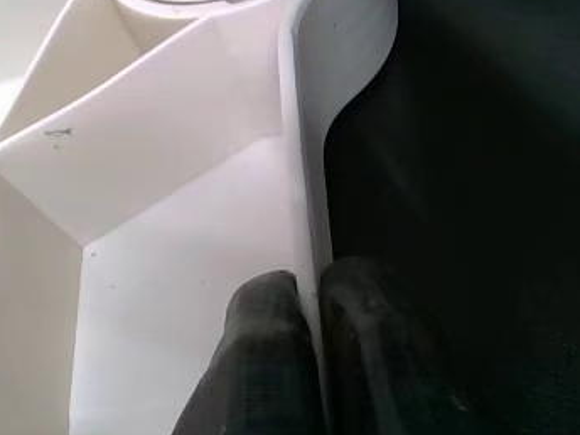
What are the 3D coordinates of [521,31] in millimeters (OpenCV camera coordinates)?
(46, -37, 140)

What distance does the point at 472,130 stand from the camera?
0.131 meters

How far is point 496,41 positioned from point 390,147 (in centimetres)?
3.2

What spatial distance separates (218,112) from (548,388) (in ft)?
0.266

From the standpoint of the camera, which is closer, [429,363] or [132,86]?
[429,363]

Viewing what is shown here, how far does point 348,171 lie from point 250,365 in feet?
0.265

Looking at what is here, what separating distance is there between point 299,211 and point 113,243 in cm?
6.3

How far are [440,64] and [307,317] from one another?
74 millimetres

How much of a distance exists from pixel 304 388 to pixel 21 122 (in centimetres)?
10.1

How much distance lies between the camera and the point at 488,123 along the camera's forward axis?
0.131 m

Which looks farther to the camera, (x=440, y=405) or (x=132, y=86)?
(x=132, y=86)

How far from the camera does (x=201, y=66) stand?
0.133 metres

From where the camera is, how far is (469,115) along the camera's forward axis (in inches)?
5.23

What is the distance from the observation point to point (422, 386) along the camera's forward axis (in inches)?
2.48

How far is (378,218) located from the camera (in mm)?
126

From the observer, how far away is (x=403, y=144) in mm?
131

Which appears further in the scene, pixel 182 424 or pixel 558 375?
pixel 558 375

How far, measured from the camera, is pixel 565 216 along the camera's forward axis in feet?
0.389

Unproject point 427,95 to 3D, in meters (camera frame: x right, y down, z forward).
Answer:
(0.027, -0.024, 0.136)

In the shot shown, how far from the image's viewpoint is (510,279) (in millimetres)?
115

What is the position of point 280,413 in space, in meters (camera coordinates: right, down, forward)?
(-0.001, 0.018, 0.062)
